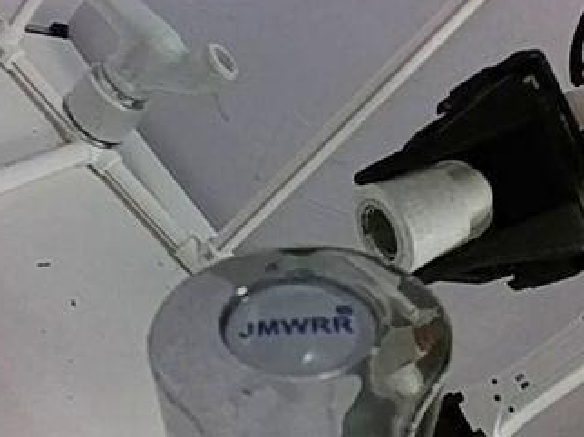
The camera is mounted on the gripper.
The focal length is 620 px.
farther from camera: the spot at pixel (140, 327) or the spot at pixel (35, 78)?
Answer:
The spot at pixel (35, 78).
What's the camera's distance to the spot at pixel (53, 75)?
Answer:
79.1cm.
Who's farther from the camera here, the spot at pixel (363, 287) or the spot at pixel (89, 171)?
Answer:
The spot at pixel (89, 171).
